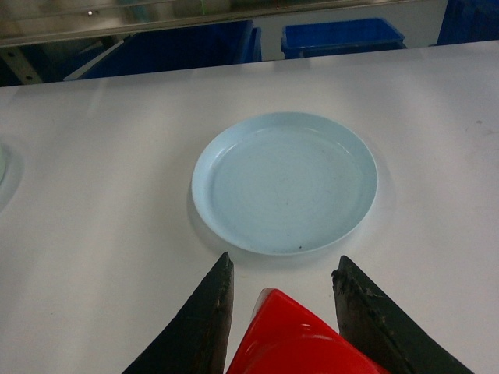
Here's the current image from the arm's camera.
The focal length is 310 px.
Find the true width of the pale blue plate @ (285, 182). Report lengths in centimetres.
approximately 18.6 centimetres
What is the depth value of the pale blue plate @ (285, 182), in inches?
approximately 13.1 inches
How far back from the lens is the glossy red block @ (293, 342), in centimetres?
approximately 6.6 centimetres
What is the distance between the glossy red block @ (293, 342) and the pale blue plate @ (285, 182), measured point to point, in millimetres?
approximately 271 millimetres
